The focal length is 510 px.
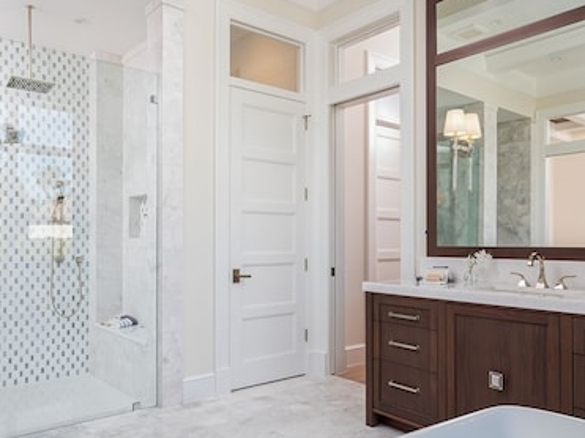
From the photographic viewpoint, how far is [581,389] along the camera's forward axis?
2187mm

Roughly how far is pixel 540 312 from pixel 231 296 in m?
2.18

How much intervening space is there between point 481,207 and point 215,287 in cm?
191

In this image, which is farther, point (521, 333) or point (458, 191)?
point (458, 191)

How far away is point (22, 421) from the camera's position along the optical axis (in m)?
2.93

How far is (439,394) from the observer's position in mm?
2731

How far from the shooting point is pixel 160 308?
11.4 feet

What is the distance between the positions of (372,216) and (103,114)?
2.57 m

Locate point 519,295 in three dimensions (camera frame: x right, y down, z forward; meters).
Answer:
(1.07, 0.36, 2.42)

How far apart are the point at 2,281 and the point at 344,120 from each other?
2854 mm

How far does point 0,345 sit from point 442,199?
9.61 ft

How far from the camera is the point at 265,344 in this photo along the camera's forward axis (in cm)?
403

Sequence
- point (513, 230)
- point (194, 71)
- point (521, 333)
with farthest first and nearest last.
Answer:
point (194, 71)
point (513, 230)
point (521, 333)

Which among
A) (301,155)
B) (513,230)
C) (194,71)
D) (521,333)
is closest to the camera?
(521,333)

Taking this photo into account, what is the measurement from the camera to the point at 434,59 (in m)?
3.45

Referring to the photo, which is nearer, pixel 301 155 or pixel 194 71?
pixel 194 71

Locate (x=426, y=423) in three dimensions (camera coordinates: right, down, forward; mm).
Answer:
(726, 1108, 2785)

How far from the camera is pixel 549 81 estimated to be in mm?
2916

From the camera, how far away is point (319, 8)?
4.37 m

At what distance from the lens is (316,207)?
14.1 ft

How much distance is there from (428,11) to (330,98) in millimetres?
1065

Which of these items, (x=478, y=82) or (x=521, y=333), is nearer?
(x=521, y=333)

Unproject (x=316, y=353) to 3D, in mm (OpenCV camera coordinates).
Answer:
(196, 1129, 4275)
